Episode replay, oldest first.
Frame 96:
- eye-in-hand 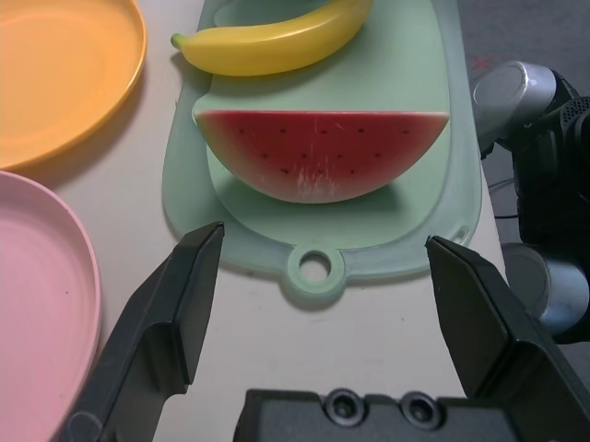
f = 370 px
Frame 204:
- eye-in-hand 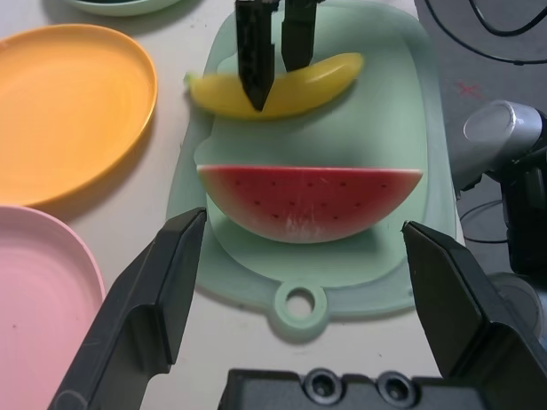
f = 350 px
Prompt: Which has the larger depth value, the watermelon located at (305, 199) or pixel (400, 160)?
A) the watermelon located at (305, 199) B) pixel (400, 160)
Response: B)

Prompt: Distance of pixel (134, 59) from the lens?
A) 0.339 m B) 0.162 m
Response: A)

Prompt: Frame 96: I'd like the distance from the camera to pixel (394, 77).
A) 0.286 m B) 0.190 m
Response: A)

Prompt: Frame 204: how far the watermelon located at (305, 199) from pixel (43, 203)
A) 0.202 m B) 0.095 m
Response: A)

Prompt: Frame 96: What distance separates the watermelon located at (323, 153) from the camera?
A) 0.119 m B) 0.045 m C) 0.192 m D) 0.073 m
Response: C)

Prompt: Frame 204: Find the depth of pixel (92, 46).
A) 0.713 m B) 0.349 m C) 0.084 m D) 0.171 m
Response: B)

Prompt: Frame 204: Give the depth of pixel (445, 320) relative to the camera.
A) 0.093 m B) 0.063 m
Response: A)

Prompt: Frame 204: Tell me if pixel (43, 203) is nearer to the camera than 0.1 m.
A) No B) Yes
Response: A)

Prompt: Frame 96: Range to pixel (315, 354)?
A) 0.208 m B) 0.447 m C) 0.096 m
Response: A)

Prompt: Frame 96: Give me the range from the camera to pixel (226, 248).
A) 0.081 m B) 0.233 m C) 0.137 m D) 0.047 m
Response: B)

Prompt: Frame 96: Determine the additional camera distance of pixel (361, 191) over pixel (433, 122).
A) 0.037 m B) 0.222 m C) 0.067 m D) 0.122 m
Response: A)

